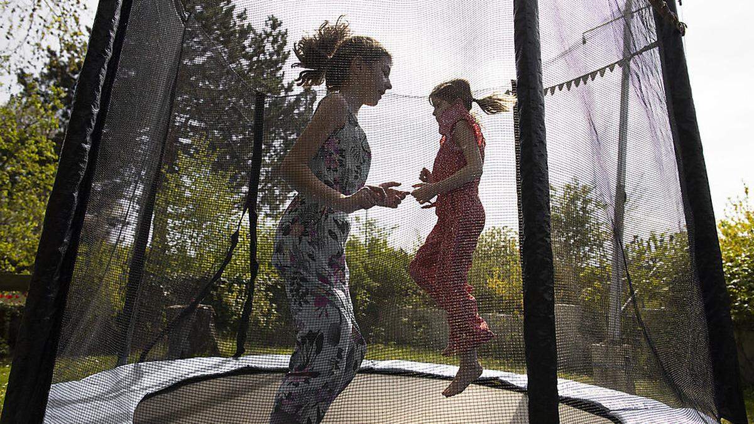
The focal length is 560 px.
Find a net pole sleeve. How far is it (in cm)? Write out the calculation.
Location: (144, 225)
Edges: (117, 364), (184, 22)
Size in pixels = sqrt((184 - 117)^2 + (364 - 22)^2) = 349 px
True size ≈ 161.8 cm
Depth = focal length * true size / size in pixels = 560 * 161.8 / 349 = 259.6 cm
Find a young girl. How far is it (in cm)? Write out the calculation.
Location: (456, 222)
Edges: (453, 394), (456, 79)
Size in pixels = sqrt((456 - 453)^2 + (394 - 79)^2) = 315 px
True size ≈ 126.1 cm
Depth = focal length * true size / size in pixels = 560 * 126.1 / 315 = 224.2 cm
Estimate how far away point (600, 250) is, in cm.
217.6
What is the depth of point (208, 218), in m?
2.600
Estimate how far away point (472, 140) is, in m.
2.260
